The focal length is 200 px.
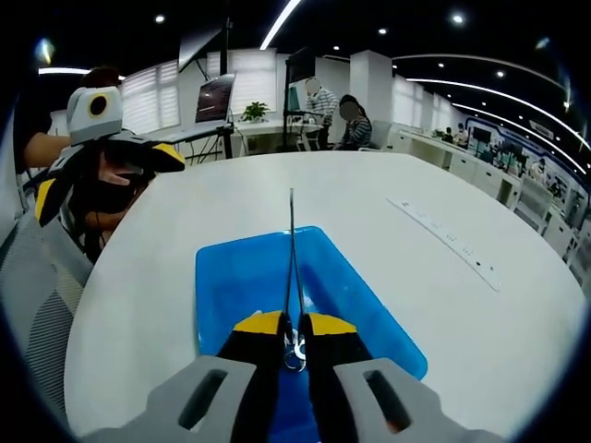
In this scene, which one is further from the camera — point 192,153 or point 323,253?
point 192,153

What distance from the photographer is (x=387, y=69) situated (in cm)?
288.3

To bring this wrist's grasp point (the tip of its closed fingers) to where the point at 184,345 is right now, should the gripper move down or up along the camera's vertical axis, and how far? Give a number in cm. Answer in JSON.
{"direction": "down", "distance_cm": 4.6}

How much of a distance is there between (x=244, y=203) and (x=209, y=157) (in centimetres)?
382.1

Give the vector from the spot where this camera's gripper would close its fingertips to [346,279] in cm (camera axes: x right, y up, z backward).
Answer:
(3.7, 1.7, -2.8)

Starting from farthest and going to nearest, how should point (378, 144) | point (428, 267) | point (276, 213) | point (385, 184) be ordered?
point (378, 144), point (385, 184), point (276, 213), point (428, 267)

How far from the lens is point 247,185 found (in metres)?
0.430

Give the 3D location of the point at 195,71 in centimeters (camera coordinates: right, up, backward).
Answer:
(-212.5, 323.7, -271.7)

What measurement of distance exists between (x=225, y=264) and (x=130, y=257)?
0.619 feet

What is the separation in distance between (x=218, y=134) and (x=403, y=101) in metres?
5.214

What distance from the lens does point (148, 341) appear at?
0.395 feet

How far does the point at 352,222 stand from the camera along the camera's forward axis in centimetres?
30.6

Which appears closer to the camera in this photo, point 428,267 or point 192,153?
point 428,267

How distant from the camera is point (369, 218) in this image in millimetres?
320

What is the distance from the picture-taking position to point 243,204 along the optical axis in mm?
353

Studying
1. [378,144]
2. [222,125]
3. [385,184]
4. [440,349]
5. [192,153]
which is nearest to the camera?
[440,349]

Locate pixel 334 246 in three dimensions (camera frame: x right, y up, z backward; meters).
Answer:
(0.034, -0.019, -0.173)

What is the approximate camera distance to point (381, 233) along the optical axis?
11.08 inches

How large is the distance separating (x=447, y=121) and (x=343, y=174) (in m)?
6.968

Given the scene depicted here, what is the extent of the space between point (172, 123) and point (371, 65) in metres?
4.343

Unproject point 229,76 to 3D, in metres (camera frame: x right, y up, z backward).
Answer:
(-0.276, 0.615, -0.594)

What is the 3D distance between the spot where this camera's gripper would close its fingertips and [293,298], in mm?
59

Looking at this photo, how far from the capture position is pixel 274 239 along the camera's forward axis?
7.32 inches

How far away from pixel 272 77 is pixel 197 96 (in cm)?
167.6

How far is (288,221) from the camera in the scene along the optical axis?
307 millimetres

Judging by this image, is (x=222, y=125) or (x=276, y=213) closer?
(x=276, y=213)

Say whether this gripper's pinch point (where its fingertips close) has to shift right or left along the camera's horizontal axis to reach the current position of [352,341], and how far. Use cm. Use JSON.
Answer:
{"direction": "right", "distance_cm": 2.1}
